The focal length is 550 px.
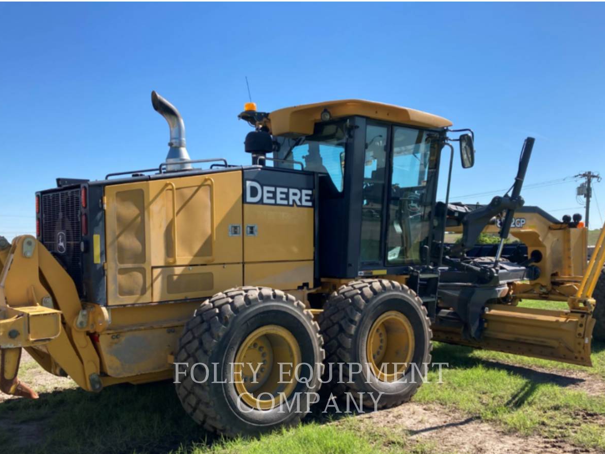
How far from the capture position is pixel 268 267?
5.44m

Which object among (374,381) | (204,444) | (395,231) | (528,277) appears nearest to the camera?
(204,444)

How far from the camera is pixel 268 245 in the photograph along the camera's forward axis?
17.8ft

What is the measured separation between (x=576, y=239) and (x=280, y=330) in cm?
602

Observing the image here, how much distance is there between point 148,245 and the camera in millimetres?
4593

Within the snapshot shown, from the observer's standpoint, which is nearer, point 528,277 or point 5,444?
point 5,444

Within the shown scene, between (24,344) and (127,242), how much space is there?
111cm

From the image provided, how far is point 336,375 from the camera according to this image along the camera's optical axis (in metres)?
5.22

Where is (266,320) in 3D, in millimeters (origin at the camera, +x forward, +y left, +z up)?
(4601, 306, -793)

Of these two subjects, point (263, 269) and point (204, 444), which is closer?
point (204, 444)

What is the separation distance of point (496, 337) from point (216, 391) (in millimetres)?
4354

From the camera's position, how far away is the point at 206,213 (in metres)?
4.92

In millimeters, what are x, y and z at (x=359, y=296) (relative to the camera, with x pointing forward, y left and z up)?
(5322, -556, -676)

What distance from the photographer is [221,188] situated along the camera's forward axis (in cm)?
501

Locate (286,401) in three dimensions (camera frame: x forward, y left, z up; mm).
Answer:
(4689, 137, -1505)

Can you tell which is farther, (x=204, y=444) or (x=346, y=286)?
(x=346, y=286)

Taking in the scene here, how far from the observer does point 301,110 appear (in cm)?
589

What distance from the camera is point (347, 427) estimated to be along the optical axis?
15.6 ft

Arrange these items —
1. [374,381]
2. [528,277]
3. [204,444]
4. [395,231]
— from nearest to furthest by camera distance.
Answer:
[204,444] < [374,381] < [395,231] < [528,277]

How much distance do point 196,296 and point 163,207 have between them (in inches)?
34.0

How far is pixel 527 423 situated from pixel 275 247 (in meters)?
2.81

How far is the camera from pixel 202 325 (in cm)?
429

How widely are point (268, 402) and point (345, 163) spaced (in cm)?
260
